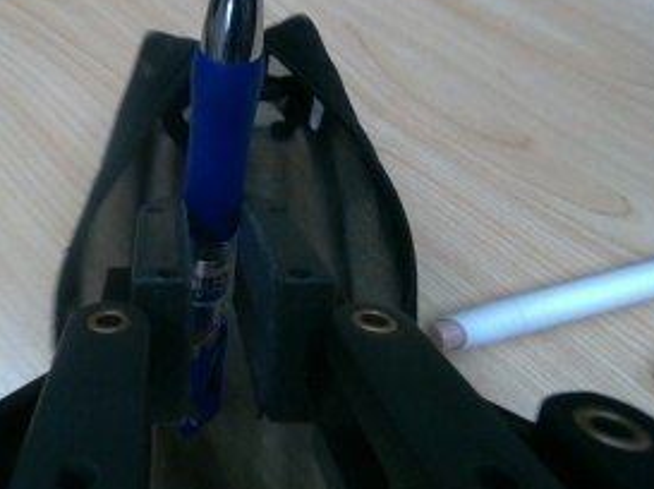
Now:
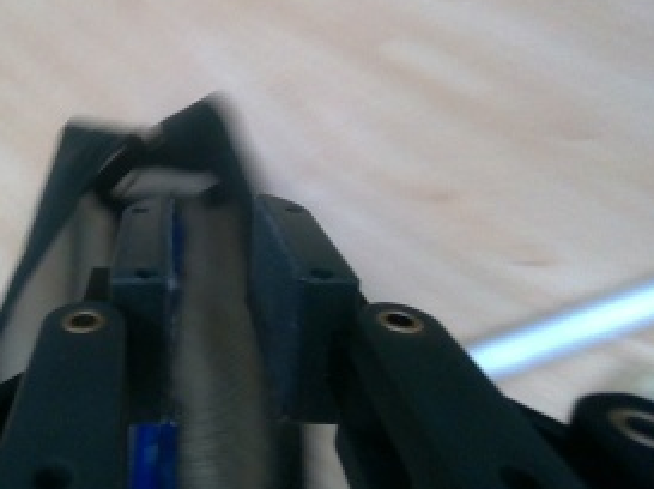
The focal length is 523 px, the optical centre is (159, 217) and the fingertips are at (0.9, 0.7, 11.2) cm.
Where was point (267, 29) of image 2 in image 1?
out of view
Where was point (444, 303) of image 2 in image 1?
[518, 250]
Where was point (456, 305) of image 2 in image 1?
[531, 253]
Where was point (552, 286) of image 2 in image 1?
[634, 237]
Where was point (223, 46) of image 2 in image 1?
out of view
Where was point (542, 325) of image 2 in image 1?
[619, 276]
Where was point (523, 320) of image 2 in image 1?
[601, 270]
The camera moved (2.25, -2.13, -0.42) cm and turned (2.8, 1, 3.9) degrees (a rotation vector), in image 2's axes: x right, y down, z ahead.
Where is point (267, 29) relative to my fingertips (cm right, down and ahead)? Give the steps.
In image 1: out of view, so can't triangulate
Depth by eye: about 28.4 cm
Right of the camera = (x - centre x) * depth / focal length = (267 - 159) * 28.4 / 523 = 5.9 cm
Down from the camera = (y - centre y) * depth / focal length = (29 - 217) * 28.4 / 523 = -10.2 cm
From the fingertips = (right, down, depth) - fingertips = (5.9, -10.2, 28.4) - (0.9, 0.7, 11.2) = (5.0, -10.9, 17.2) cm
Between the fingers? no
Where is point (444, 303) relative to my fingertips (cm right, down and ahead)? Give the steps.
In image 1: (518, 250)
Lens distortion: small
With the camera's turn undone = (518, 250) rotated by (-2.8, -1, -3.9) degrees = (508, 251)
Shift in x = 508 - 444 = 64 px
Pixels from centre = 508 - 159 = 349 px
Depth = (focal length * move right - pixels from centre * move ahead) / shift = (523 * 2.25 - 349 * (-0.42)) / 64 = (1176.75 - (-146.58)) / 64 = 1323.33 / 64 = 20.7 cm
Right of the camera = (x - centre x) * depth / focal length = (444 - 159) * 20.7 / 523 = 11.3 cm
Down from the camera = (y - centre y) * depth / focal length = (303 - 217) * 20.7 / 523 = 3.4 cm
From the fingertips = (right, down, depth) - fingertips = (11.3, 3.4, 20.7) - (0.9, 0.7, 11.2) = (10.4, 2.7, 9.5) cm
Between the fingers? no
